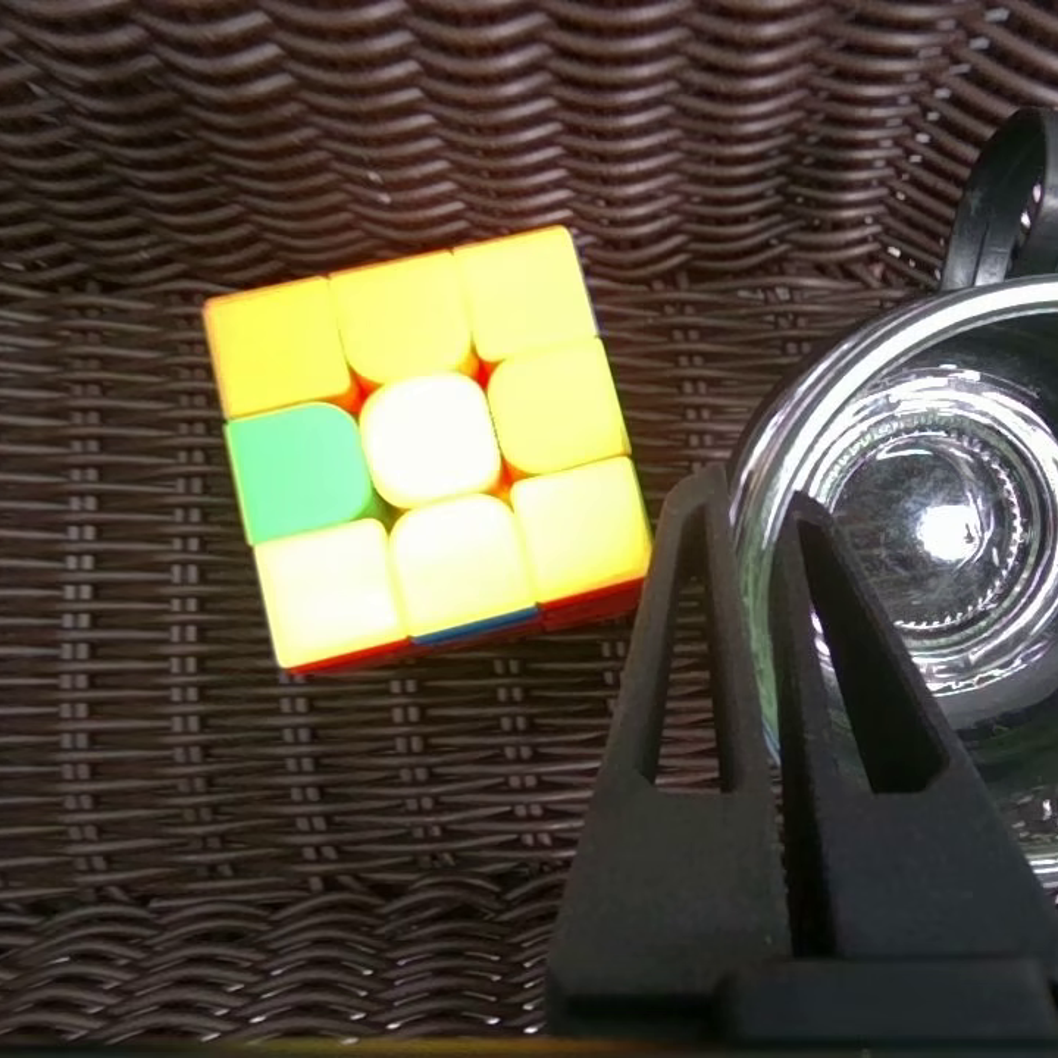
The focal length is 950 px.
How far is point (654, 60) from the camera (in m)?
0.156
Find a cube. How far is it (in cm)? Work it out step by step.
Pixel: (423, 440)
Edge pixels: (365, 453), (491, 424)
Size in the image = sqrt((491 - 365)^2 + (453 - 424)^2) = 129 px
Actual size ≈ 1.8 cm
Distance from the camera = focal length * actual size / size in the image = 950 * 1.8 / 129 = 13.3 cm
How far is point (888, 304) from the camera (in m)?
0.211
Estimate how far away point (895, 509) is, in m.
0.139
